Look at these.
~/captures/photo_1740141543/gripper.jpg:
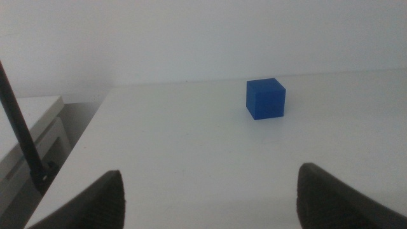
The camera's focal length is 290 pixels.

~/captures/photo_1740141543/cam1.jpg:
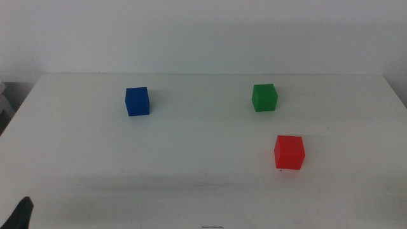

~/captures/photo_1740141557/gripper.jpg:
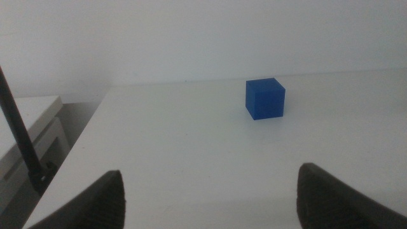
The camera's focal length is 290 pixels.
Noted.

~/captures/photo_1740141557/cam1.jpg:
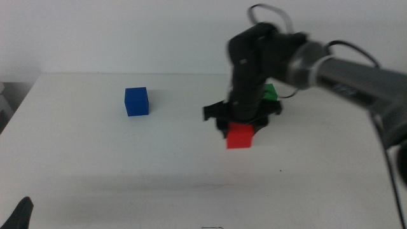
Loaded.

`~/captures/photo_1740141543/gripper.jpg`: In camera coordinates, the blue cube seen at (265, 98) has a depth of 0.465 meters.
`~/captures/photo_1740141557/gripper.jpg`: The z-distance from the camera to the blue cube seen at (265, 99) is 0.464 meters.
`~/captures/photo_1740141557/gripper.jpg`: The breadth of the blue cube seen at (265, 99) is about 0.065 meters.
